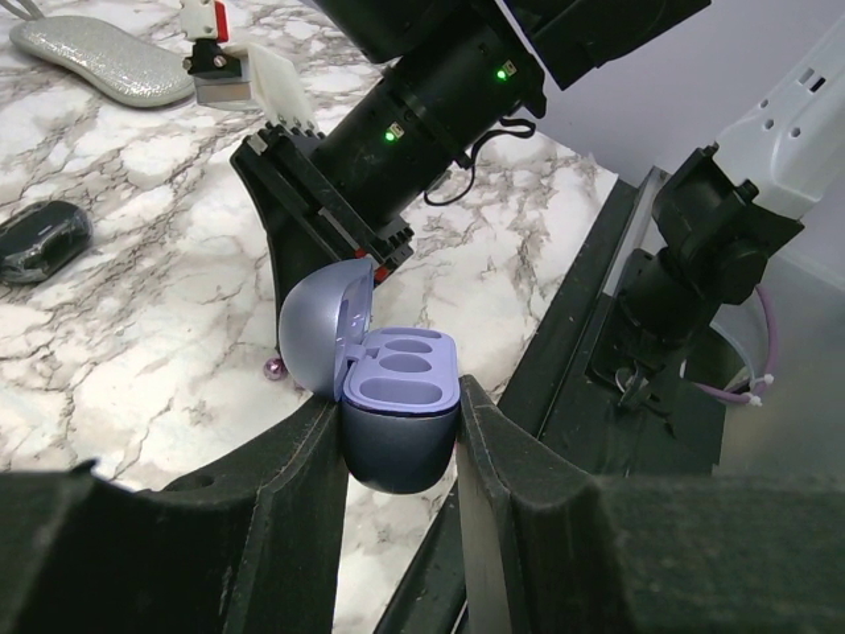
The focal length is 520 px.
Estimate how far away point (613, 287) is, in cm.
47.9
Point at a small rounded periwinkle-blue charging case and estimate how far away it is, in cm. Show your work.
Position in the image: (391, 377)
Edge pixels: (319, 271), (442, 473)
Size in the image = sqrt((442 - 319)^2 + (473 - 271)^2) = 237 px
Actual size: about 5.4 cm
Depth = focal length * actual size / size in the image = 520 * 5.4 / 237 = 11.8 cm
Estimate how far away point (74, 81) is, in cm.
44.4
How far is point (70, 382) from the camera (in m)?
0.28
